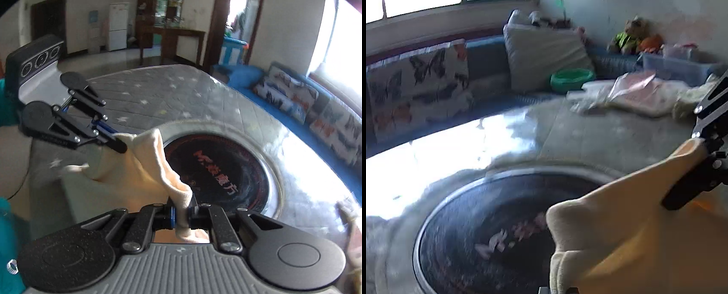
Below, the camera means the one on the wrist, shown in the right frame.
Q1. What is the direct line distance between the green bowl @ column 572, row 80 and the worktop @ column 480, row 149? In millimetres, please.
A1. 1449 mm

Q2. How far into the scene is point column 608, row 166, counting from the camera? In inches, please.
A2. 16.1 in

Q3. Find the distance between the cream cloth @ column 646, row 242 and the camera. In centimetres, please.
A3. 15.8 cm

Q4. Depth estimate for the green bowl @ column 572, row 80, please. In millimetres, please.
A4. 1856 mm

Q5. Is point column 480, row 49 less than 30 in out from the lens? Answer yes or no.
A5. no

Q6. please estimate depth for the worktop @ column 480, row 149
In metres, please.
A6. 0.486 m

